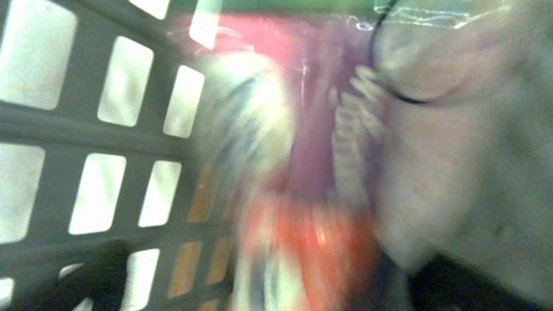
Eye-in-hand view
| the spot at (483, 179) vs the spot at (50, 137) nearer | The spot at (50, 137) |
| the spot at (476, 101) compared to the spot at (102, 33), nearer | The spot at (102, 33) |
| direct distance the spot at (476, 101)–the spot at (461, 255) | 3.4 inches |
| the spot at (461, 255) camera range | 6.1 inches |
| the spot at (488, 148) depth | 6.1 inches |
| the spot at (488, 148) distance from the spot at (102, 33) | 7.4 inches |
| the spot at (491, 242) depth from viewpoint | 6.0 inches |
